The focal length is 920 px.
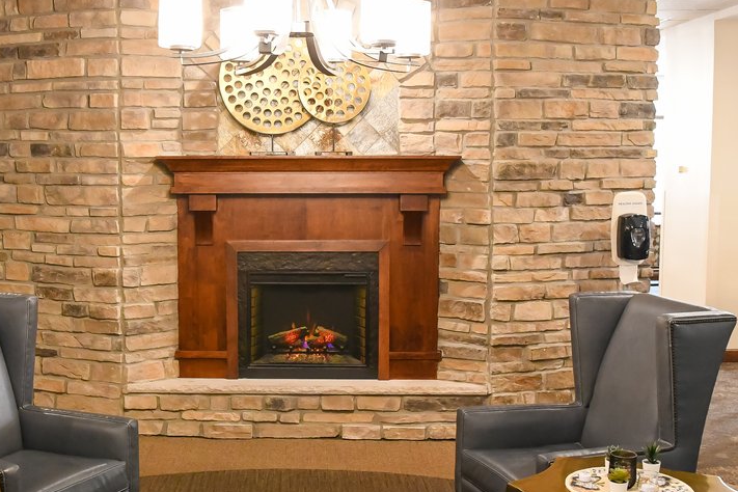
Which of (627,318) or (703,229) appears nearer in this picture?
(627,318)

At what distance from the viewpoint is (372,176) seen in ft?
16.0

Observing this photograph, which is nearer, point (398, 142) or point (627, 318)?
point (627, 318)

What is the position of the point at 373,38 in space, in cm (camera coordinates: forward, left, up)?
(258, -1, 58)

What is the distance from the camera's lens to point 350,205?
5.00m

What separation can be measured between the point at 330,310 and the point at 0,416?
2262 millimetres

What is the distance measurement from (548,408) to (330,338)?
184cm

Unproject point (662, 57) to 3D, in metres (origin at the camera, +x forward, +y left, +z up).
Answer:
(7.61, -2.30, 1.49)

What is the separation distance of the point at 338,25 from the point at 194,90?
2.15 m

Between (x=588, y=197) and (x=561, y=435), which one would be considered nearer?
(x=561, y=435)

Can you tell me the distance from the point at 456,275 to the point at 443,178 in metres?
0.53

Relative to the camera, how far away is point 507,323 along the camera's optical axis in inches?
198

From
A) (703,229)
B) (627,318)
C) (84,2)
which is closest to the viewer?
(627,318)

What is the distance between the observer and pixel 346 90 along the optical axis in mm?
4986

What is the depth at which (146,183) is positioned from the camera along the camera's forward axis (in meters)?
4.84

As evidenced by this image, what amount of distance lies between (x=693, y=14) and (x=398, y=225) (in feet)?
9.70

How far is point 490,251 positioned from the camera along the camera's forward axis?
497 cm

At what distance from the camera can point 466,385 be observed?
505 centimetres

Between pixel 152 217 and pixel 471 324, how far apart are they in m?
1.82

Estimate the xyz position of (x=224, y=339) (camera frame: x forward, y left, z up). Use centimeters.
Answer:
(504, 80, -52)

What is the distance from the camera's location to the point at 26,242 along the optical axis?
4953 mm

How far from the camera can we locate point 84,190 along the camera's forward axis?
4.81 meters

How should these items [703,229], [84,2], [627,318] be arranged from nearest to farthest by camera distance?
[627,318] < [84,2] < [703,229]
